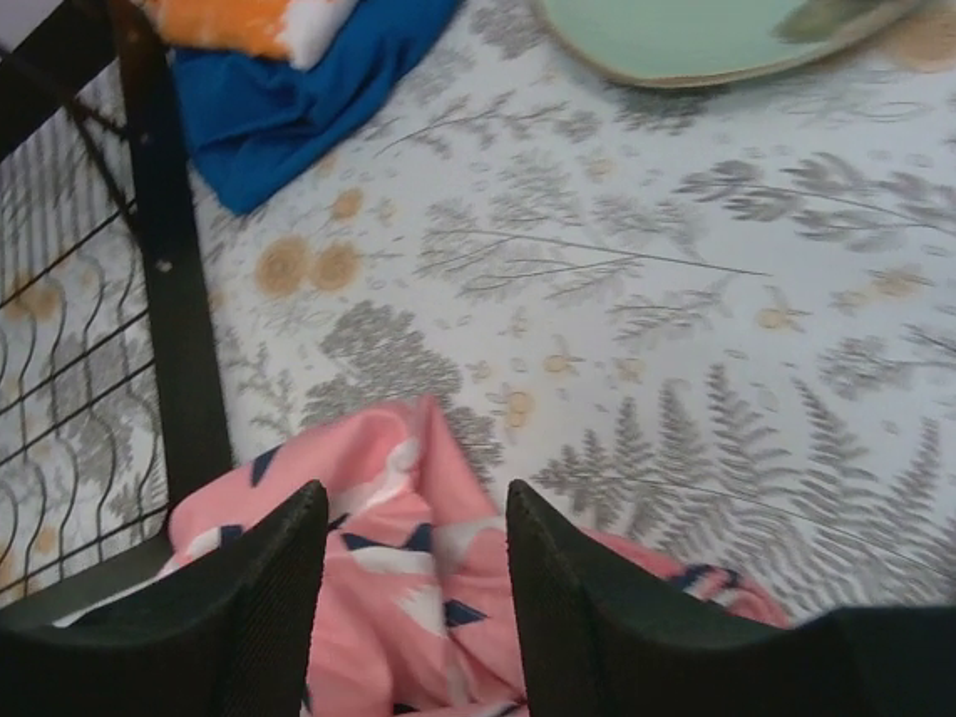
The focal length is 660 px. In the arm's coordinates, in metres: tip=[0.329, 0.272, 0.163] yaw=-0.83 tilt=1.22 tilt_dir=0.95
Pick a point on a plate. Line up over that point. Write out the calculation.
Plate: pixel (648, 42)
Going straight down, the gripper lands at: (588, 545)
Gap right in the picture ~ 0.049 m
Gap up in the picture ~ 0.219 m
Picture right, in the arm's axes = (cos(yaw), sin(yaw)) = (cos(-0.83), sin(-0.83)) = (0.675, -0.738)
Picture up, in the arm's axes = (-sin(yaw), cos(yaw)) = (0.738, 0.675)
Move = gap right * picture right + gap up * picture up = 0.049 * (0.675, -0.738) + 0.219 * (0.738, 0.675) = (0.195, 0.112) m
Target = tip + move = (0.329, 0.272) + (0.195, 0.112) = (0.524, 0.384) m
Length of the move = sqrt(0.195**2 + 0.112**2) = 0.225 m
Already lined up (within 0.02 m)? 0.225 >= 0.02, so no
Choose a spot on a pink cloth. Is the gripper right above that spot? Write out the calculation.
Pink cloth: pixel (414, 696)
Going straight down, the gripper lands at: (588, 545)
Gap right in the picture ~ -0.053 m
Gap up in the picture ~ -0.055 m
Picture right, in the arm's axes = (cos(yaw), sin(yaw)) = (cos(-0.83), sin(-0.83)) = (0.675, -0.738)
Picture up, in the arm's axes = (-sin(yaw), cos(yaw)) = (0.738, 0.675)
Move = gap right * picture right + gap up * picture up = -0.053 * (0.675, -0.738) + (-0.055) * (0.738, 0.675) = (-0.076, 0.002) m
Target = tip + move = (0.329, 0.272) + (-0.076, 0.002) = (0.253, 0.274) m
Length of the move = sqrt((-0.076)**2 + 0.002**2) = 0.076 m
Lined up (within 0.02 m)? 0.076 >= 0.02, so no
